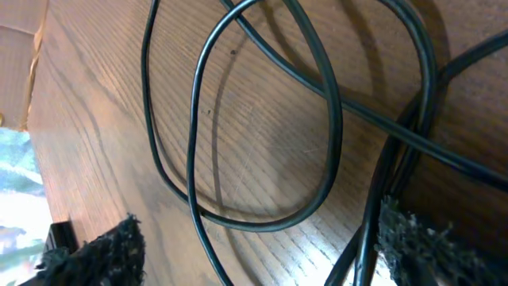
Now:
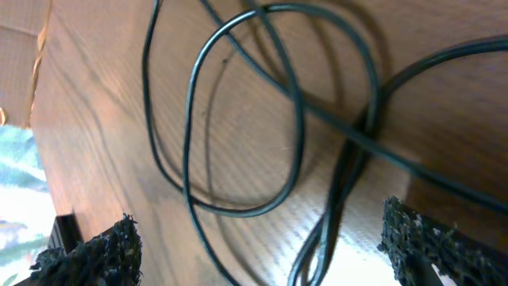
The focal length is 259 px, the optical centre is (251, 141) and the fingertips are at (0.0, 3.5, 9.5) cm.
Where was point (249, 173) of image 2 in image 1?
[262, 179]
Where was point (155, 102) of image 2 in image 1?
[155, 100]
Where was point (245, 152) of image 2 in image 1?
[258, 155]
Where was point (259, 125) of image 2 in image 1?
[275, 124]
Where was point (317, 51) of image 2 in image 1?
[346, 35]
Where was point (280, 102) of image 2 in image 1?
[300, 95]
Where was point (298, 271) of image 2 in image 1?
out of view
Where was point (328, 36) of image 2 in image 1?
[361, 18]
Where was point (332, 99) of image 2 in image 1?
[370, 92]
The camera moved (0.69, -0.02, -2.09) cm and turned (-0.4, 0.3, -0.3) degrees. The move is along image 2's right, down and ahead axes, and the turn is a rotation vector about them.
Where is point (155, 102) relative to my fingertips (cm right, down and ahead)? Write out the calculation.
Match in image 1: (155, 100)
Lens distortion: small
With the camera's turn undone = (155, 100) rotated by (0.4, -0.3, 0.3) degrees = (154, 98)
Shift in y = 98 - 102 = -4 px, too small to triangulate
Depth by eye ≈ 23.0 cm
Right of the camera = (x - centre x) * depth / focal length = (155 - 251) * 23.0 / 259 = -8.5 cm
Down from the camera = (y - centre y) * depth / focal length = (102 - 141) * 23.0 / 259 = -3.5 cm
Offset = (right, down, depth) - fingertips = (-8.5, -3.5, 23.0) - (0.0, 3.5, 9.5) = (-8.5, -7.0, 13.5) cm
Between the fingers? no
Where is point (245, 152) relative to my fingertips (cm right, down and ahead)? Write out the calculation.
Match in image 1: (258, 155)
Lens distortion: small
With the camera's turn undone = (258, 155) rotated by (0.4, -0.3, 0.3) degrees = (257, 153)
Shift in x = 257 - 245 = 12 px
Pixels from centre = 257 - 251 = 6 px
Depth = (focal length * move right - pixels from centre * move ahead) / shift = (259 * 0.69 - 6 * (-2.09)) / 12 = (178.71 - (-12.54)) / 12 = 191.25 / 12 = 15.9 cm
Right of the camera = (x - centre x) * depth / focal length = (245 - 251) * 15.9 / 259 = -0.4 cm
Down from the camera = (y - centre y) * depth / focal length = (152 - 141) * 15.9 / 259 = 0.7 cm
Offset = (right, down, depth) - fingertips = (-0.4, 0.7, 15.9) - (0.0, 3.5, 9.5) = (-0.4, -2.8, 6.4) cm
Between the fingers? no
